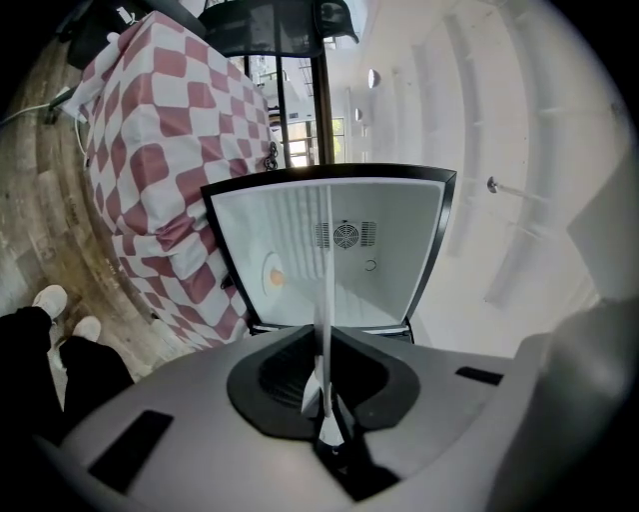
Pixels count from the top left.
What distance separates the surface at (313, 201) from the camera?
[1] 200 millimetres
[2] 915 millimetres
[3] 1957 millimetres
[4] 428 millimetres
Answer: [4]
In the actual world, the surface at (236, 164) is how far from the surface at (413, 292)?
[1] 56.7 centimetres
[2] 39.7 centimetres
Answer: [1]
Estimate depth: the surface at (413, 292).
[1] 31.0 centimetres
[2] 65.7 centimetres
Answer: [1]
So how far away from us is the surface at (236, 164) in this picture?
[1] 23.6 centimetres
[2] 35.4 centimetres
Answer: [2]
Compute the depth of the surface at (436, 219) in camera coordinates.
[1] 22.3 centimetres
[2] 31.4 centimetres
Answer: [1]
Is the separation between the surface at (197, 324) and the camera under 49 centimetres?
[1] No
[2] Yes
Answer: [2]
